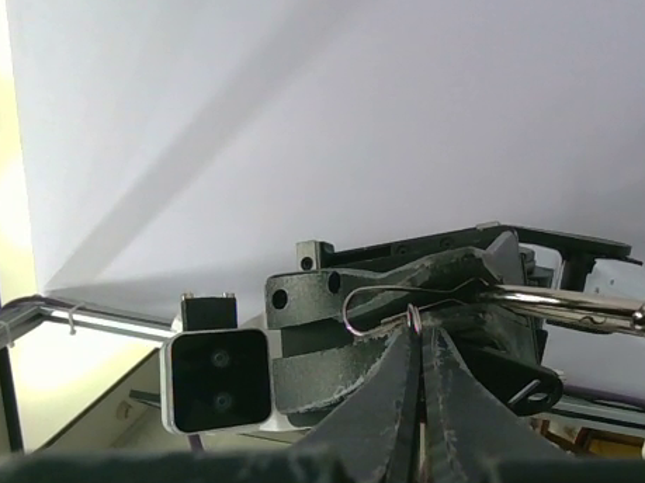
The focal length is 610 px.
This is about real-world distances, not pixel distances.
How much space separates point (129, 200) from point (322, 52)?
31.8cm

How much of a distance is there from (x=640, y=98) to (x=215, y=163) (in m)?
0.49

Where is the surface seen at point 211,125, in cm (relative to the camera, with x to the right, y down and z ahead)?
(-12.6, -13.6, 75.4)

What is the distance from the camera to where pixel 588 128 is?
0.62m

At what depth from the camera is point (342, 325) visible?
0.726ft

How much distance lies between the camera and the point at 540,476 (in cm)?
3.0

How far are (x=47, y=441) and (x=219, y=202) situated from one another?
100.30 inches

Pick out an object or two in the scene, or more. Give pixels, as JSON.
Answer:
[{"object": "long silver clip", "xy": [634, 308]}]

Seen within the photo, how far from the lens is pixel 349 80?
686mm

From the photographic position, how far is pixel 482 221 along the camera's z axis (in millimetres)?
693

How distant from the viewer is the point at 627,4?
572 mm

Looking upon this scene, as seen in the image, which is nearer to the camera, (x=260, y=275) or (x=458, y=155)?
(x=458, y=155)

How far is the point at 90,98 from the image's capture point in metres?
0.79

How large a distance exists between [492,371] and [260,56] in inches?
23.07

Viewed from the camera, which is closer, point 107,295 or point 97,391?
point 107,295

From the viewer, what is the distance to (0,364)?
262.4 centimetres

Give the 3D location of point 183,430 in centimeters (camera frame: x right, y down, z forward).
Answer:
(-5.5, 7.7, 25.7)

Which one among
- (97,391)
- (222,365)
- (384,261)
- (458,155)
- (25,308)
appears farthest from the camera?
(97,391)
